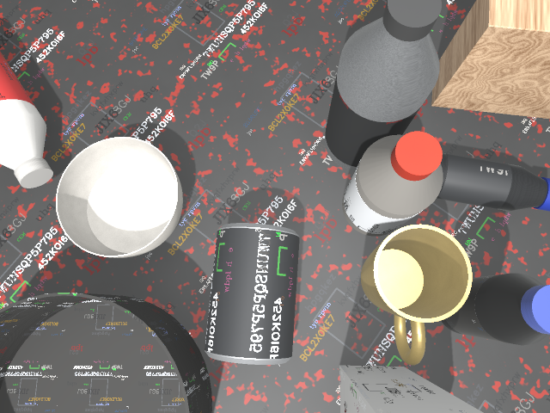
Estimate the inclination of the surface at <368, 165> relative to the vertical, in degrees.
31°.

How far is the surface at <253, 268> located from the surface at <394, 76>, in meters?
0.176 metres.

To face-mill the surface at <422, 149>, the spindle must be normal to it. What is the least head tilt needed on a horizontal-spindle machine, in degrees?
90°.

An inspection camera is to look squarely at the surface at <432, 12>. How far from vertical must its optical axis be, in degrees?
1°.

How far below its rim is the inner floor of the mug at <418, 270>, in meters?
0.090 metres.

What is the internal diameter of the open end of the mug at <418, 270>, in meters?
0.066 metres.

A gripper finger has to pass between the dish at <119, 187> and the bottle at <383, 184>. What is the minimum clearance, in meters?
0.153 metres.

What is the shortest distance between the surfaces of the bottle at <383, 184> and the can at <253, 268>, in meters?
0.052 metres.

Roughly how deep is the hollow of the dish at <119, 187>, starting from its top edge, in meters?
0.043 metres.

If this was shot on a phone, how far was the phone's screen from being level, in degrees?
13°.

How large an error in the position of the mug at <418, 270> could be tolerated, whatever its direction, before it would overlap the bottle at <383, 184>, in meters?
0.006 metres.

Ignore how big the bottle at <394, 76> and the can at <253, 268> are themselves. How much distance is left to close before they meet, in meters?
0.087 metres.

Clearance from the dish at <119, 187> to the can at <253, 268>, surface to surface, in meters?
0.041 metres.

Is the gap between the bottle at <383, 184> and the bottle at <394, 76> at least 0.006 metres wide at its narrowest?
No.

